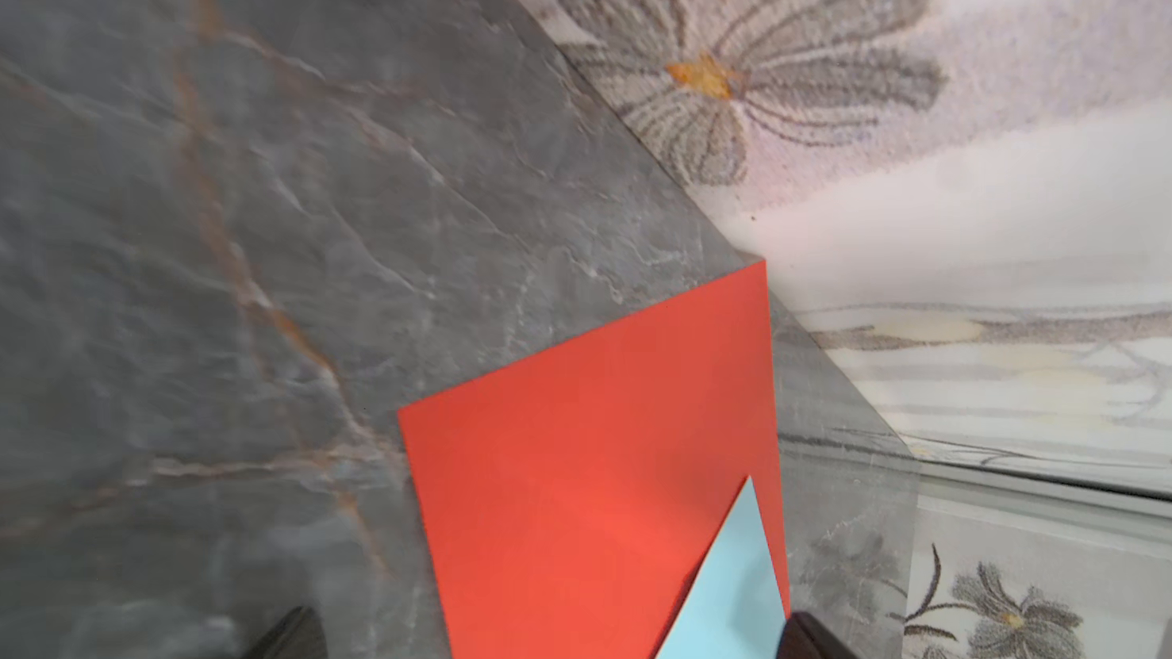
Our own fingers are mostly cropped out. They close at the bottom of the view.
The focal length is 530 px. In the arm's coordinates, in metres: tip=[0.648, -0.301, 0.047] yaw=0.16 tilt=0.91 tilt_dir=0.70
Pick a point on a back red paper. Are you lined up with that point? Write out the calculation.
Back red paper: at (591, 464)
Where the gripper would land if it went straight down: (441, 586)
Error right in the picture: about 0.051 m
Error up in the picture: about 0.014 m
Picture right, in the arm's axes = (cos(yaw), sin(yaw)) = (cos(0.16), sin(0.16)) = (0.987, 0.159)
Picture up, in the arm's axes = (-sin(yaw), cos(yaw)) = (-0.159, 0.987)
Move = error right * picture right + error up * picture up = 0.051 * (0.987, 0.159) + 0.014 * (-0.159, 0.987) = (0.048, 0.022) m
New position = tip + move = (0.648, -0.301) + (0.048, 0.022) = (0.696, -0.279) m
Length of the move = sqrt(0.048^2 + 0.022^2) = 0.053 m
Lined up (within 0.02 m)? 0.053 >= 0.02, so no
